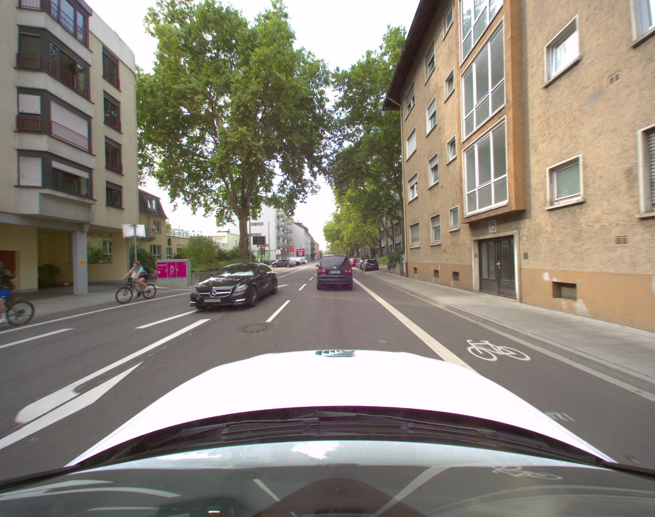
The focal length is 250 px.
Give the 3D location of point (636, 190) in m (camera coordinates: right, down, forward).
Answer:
(5.35, -1.15, 4.31)

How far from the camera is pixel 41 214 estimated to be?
1047cm

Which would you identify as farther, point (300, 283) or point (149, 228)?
point (149, 228)

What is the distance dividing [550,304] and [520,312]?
3.16 feet

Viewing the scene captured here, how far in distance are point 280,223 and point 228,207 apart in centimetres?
3027

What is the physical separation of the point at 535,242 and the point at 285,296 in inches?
322

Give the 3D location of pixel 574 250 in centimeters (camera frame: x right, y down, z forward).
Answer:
(534, -15, 540)

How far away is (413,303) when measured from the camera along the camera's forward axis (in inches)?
311

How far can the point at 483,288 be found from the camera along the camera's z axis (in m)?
8.84

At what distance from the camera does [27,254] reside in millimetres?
12500

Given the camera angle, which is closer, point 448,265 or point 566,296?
point 566,296

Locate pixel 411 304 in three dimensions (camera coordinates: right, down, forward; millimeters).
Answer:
(2533, 1507, 7860)

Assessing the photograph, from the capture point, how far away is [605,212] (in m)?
4.78

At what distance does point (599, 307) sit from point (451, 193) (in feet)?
22.4

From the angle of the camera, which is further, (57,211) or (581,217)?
(57,211)

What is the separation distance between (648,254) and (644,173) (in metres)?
1.39

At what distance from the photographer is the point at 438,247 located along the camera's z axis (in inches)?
475

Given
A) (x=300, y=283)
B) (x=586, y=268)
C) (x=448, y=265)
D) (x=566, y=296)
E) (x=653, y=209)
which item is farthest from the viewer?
(x=300, y=283)

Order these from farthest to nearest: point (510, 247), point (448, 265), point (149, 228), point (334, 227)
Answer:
point (334, 227)
point (149, 228)
point (448, 265)
point (510, 247)

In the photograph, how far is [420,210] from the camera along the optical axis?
14.2 metres

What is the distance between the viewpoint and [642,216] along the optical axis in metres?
4.21

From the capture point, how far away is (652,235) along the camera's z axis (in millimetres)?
4098

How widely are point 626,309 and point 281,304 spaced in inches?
311
